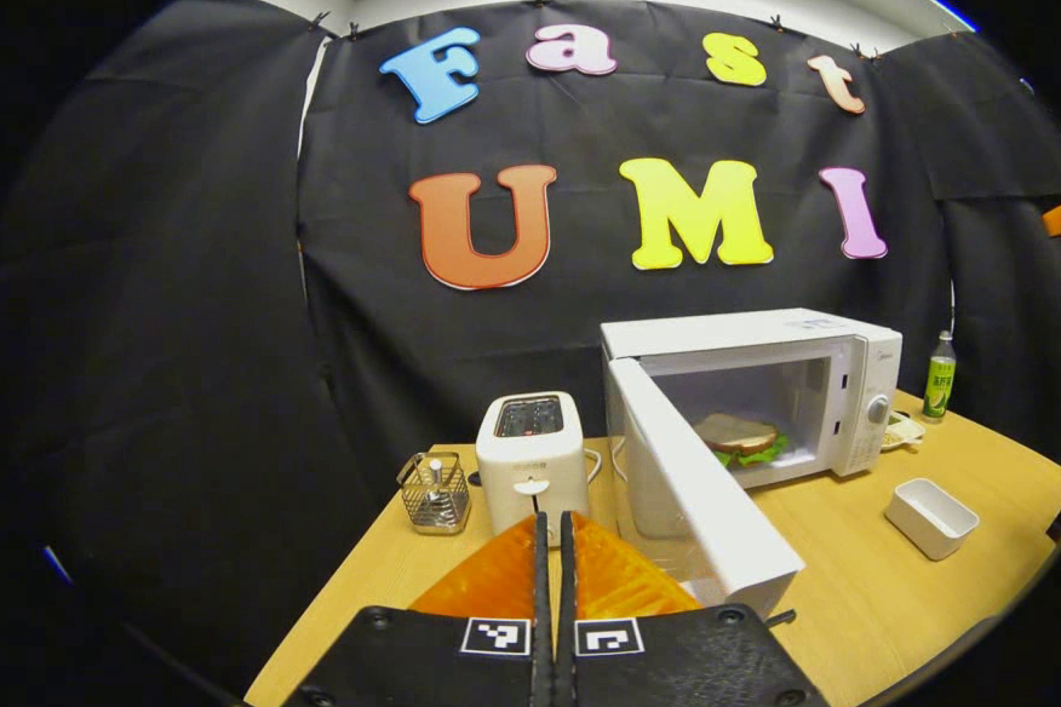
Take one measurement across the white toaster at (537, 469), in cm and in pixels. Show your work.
Real size ≈ 11.0 cm
Endpoints: (480, 475), (585, 465)
Size in the image = √((585 - 480)² + (475 - 465)²) = 105 px
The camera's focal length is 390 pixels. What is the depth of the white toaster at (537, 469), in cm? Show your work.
Depth = focal length × real size / size in the image = 390 × 11.0 / 105 = 40.9 cm
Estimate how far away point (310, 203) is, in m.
0.67
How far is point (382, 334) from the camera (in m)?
0.74
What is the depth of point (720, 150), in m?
0.77
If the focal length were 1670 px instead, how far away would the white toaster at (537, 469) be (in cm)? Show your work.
Depth = focal length × real size / size in the image = 1670 × 11.0 / 105 = 175.0 cm
